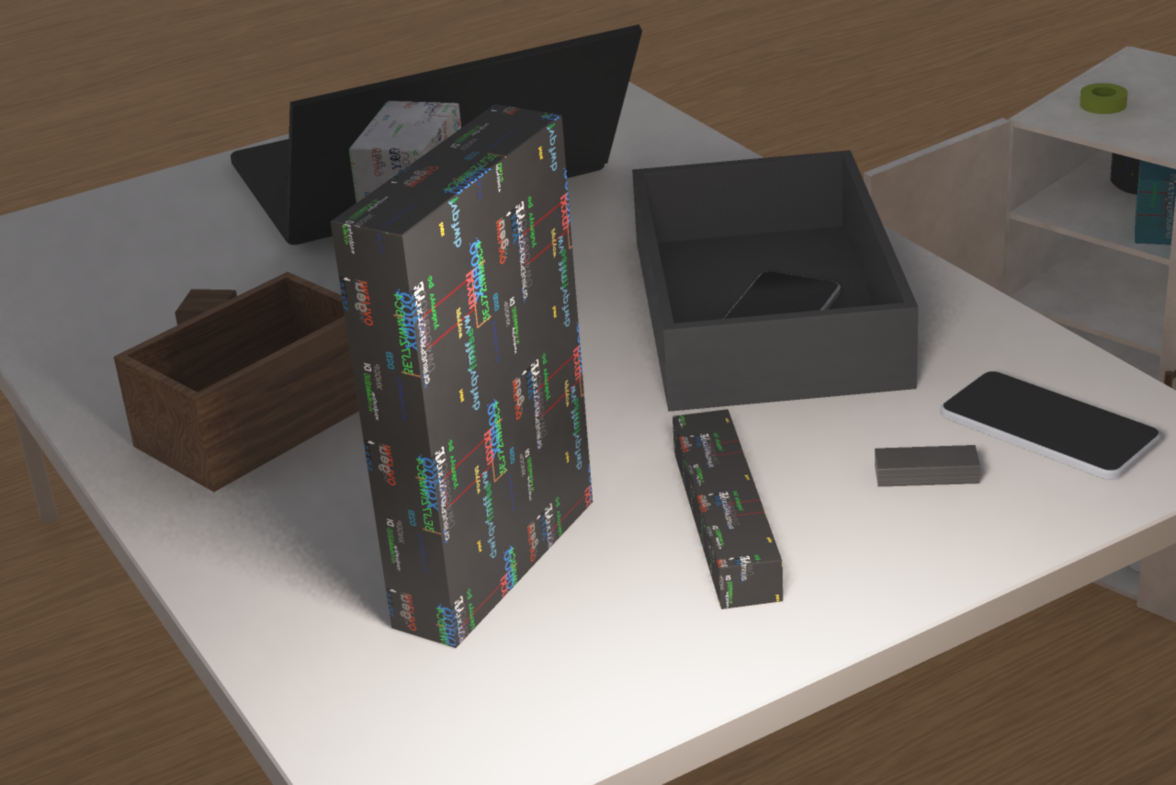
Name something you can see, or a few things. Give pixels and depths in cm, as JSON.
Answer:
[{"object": "box", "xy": [727, 510], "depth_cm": 139.0}, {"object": "block", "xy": [927, 465], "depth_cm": 145.6}]

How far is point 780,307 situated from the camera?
66.38 inches

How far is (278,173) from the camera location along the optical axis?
6.538 feet

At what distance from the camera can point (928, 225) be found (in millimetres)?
2620

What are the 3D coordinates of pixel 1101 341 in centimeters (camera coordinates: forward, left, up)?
(292.4, -76.1, 7.6)

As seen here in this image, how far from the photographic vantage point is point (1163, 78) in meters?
2.718

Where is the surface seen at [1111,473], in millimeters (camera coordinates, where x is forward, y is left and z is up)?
(1448, -384, -60)

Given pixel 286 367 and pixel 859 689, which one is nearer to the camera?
pixel 859 689

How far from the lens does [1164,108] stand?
2.634m

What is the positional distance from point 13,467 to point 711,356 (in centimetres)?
211.0

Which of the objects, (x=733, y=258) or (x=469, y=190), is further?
(x=733, y=258)

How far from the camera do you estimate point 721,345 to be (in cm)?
154.7

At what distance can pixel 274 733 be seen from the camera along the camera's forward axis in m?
1.273

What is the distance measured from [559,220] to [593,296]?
1.354 ft

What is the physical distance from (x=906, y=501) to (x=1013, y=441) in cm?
11.2

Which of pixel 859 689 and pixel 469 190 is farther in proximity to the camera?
pixel 859 689

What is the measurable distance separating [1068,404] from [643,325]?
0.372 m

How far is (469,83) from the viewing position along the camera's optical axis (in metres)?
1.763
